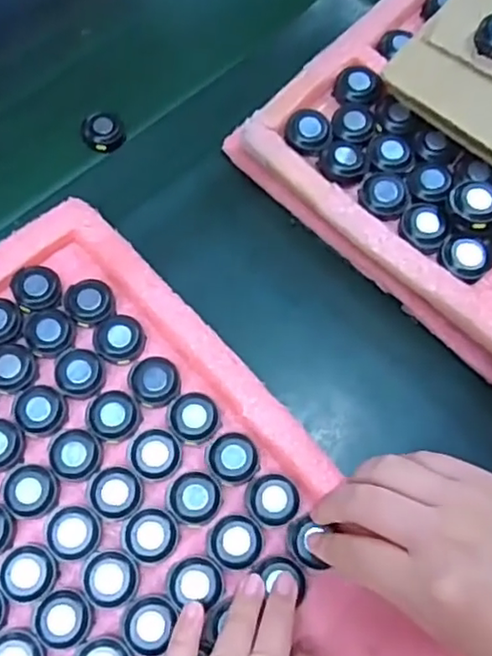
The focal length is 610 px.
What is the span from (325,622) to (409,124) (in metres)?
0.309

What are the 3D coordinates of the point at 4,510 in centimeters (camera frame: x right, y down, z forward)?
(-13.3, 10.1, 33.3)

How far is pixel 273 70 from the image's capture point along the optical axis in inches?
19.03

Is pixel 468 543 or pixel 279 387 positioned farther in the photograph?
pixel 279 387

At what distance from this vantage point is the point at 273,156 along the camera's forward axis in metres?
0.397

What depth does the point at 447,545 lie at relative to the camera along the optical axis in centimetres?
27.4

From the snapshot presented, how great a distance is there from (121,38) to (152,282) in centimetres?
24.8

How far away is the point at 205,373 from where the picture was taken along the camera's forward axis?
37.1 cm

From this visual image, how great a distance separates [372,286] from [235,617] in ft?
0.725

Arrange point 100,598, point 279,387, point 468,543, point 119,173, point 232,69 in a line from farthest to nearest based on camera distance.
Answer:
point 232,69 > point 119,173 > point 279,387 > point 100,598 > point 468,543

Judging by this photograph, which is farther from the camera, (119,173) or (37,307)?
(119,173)

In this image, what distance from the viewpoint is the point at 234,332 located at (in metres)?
0.384

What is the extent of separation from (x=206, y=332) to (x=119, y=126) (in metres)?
0.190

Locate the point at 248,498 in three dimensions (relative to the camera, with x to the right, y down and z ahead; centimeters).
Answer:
(0.1, 9.6, 34.4)

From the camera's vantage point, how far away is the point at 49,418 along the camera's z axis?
1.152 feet

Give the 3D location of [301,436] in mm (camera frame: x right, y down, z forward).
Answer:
(32, 62, 355)

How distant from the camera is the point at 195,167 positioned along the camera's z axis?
17.21 inches

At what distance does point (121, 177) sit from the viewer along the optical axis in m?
0.431

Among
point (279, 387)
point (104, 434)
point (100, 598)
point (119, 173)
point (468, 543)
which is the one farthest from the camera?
point (119, 173)

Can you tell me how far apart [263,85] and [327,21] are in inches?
3.07

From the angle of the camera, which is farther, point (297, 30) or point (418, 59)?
point (297, 30)

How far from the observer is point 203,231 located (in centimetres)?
41.0

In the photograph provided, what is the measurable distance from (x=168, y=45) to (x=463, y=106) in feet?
0.802
